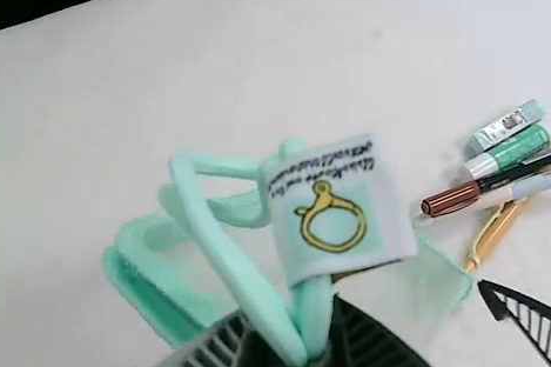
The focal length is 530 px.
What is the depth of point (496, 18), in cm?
40.4
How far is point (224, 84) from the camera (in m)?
0.373
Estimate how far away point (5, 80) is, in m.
0.366
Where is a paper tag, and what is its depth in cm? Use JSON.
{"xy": [338, 214], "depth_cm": 11.6}
